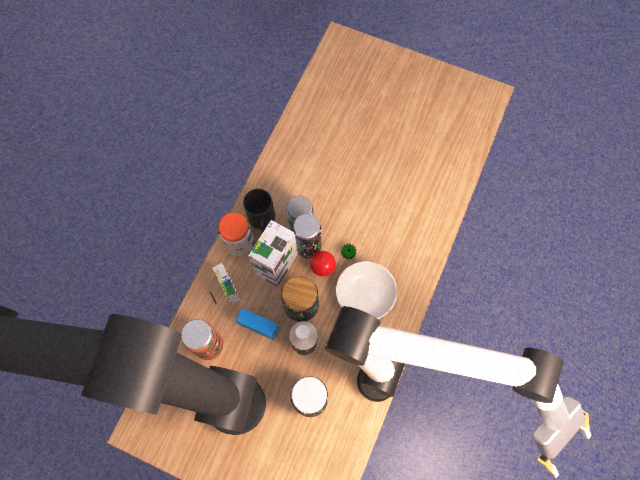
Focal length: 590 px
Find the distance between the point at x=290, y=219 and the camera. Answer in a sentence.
That's 1.43m.
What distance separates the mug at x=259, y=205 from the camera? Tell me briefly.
1.53m from the camera.
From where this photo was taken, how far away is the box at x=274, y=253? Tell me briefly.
Close to 1.32m.
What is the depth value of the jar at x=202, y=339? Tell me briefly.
Close to 1.27m.
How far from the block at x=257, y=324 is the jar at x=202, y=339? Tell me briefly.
Roughly 0.16m in a straight line.
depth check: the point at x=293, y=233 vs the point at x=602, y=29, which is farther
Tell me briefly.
the point at x=602, y=29
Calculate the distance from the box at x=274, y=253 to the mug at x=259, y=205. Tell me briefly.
Straight line: 0.25m.
